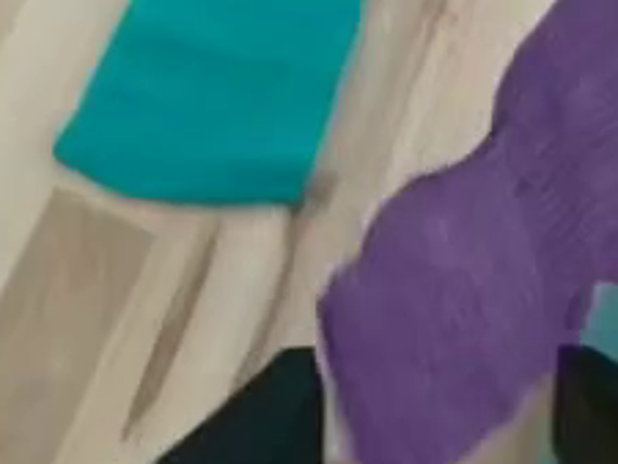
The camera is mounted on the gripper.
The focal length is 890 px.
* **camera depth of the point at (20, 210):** 35.5 centimetres
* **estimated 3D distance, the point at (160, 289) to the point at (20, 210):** 6.3 centimetres
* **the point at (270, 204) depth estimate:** 38.3 centimetres
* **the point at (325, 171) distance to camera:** 39.4 centimetres
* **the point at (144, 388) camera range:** 34.7 centimetres
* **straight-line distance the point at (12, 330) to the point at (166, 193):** 8.1 centimetres
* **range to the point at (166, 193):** 37.1 centimetres
